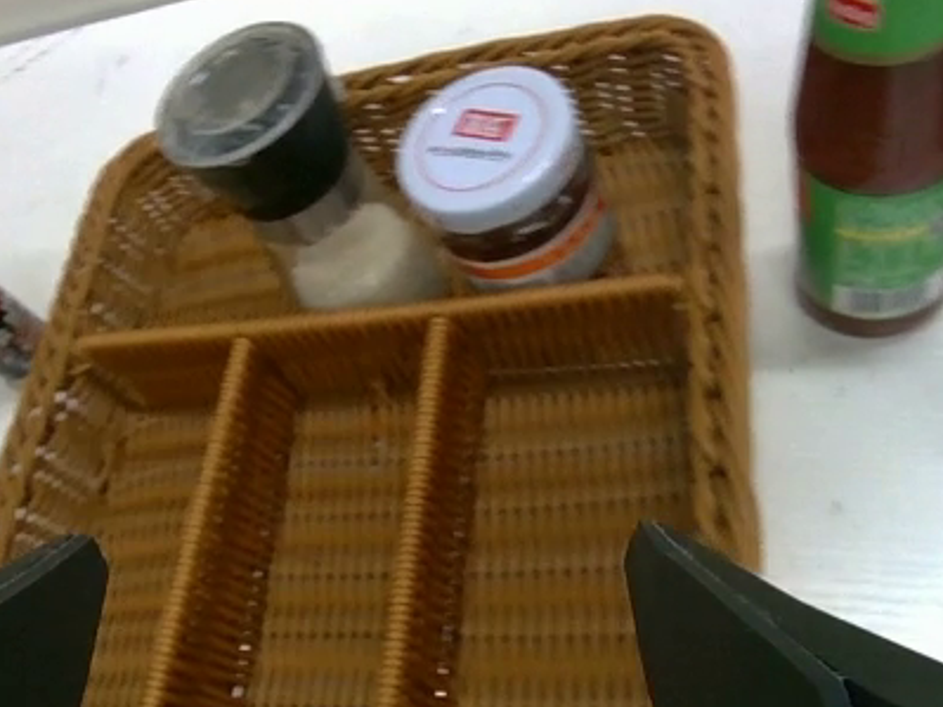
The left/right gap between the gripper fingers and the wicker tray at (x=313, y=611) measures 2.6 centimeters left.
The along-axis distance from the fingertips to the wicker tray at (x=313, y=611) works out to 9.8 centimeters.
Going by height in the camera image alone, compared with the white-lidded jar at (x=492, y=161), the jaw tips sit lower.
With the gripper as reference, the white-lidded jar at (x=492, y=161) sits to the right.
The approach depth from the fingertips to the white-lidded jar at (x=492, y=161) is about 17.7 centimeters.
